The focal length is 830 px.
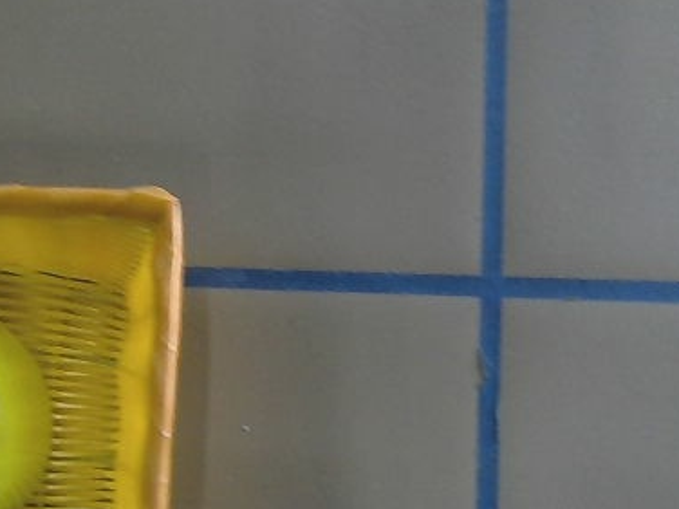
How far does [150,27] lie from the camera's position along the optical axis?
1.344 ft

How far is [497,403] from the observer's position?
1.267 feet

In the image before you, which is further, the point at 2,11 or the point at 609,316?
the point at 2,11

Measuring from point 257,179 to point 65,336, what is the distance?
0.382 ft

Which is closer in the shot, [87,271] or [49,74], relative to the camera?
[87,271]

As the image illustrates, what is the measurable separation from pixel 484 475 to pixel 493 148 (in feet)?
0.500

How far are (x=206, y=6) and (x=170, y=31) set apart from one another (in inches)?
0.85

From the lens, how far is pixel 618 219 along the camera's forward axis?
38.7 centimetres

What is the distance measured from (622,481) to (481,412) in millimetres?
71

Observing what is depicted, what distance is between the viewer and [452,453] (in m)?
0.386

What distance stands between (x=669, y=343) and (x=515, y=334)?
7.0 cm

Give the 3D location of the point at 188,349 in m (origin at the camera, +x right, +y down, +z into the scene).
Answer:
(-0.071, 0.045, 0.398)

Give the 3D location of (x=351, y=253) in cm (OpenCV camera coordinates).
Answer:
(0.6, 0.0, 39.5)

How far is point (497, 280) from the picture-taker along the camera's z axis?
0.390 meters

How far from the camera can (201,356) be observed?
397mm

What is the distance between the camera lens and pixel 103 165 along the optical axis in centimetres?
40.8

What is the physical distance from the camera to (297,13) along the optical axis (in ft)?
1.327

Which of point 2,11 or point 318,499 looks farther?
point 2,11

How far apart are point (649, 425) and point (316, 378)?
0.154 meters

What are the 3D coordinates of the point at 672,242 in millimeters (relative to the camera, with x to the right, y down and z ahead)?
(155, -5, 384)

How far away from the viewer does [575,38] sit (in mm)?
393
